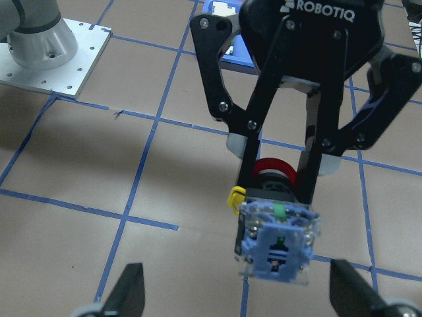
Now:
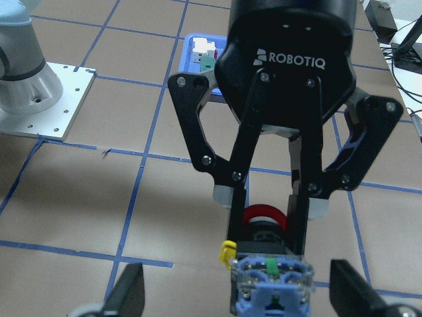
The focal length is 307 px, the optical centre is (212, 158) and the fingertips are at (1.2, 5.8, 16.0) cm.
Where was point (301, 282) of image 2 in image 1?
[307, 227]
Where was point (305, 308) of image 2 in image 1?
[309, 251]
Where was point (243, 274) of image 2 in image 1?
[251, 214]
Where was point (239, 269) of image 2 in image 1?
[248, 210]
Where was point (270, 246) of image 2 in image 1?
[278, 194]
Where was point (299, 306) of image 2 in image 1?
[303, 248]
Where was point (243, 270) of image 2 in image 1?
[251, 211]
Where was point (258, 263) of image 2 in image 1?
[266, 207]
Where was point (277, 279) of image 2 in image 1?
[284, 221]
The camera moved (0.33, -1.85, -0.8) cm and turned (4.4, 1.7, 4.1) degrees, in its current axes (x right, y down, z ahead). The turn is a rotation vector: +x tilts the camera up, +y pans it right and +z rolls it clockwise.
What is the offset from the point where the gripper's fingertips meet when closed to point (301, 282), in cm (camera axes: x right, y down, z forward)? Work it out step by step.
In image 1: (307, 227)
Lens distortion: small
With the camera's turn undone = (307, 227) rotated by (-4.4, -1.7, -4.1) degrees = (304, 245)
Shift in y = 245 - 282 = -37 px
Pixels from centre = 245 - 158 = 87 px
Depth = (focal length * move down - pixels from centre * move ahead) / shift = (307 * (-1.85) - 87 * (-0.8)) / (-37) = (-567.95 - (-69.6)) / (-37) = -498.35 / (-37) = 13.5 cm
Right of the camera = (x - centre x) * depth / focal length = (301 - 212) * 13.5 / 307 = 3.9 cm
Down from the camera = (y - centre y) * depth / focal length = (282 - 158) * 13.5 / 307 = 5.5 cm
Offset = (right, down, depth) - fingertips = (3.9, 5.5, 13.5) - (1.2, 5.8, 16.0) = (2.7, -0.3, -2.5) cm
Between the fingers? maybe
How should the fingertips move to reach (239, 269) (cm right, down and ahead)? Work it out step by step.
In image 1: (248, 210)
Lens distortion: small
With the camera's turn undone = (248, 210) rotated by (-4.4, -1.7, -4.1) degrees = (244, 232)
Shift in y = 232 - 269 = -37 px
Pixels from centre = 232 - 158 = 74 px
Depth = (focal length * move down - pixels from centre * move ahead) / shift = (307 * (-1.85) - 74 * (-0.8)) / (-37) = (-567.95 - (-59.2)) / (-37) = -508.75 / (-37) = 13.8 cm
Right of the camera = (x - centre x) * depth / focal length = (239 - 212) * 13.8 / 307 = 1.2 cm
Down from the camera = (y - centre y) * depth / focal length = (269 - 158) * 13.8 / 307 = 5.0 cm
Offset = (right, down, depth) - fingertips = (1.2, 5.0, 13.8) - (1.2, 5.8, 16.0) = (0.0, -0.8, -2.2) cm
Between the fingers? maybe
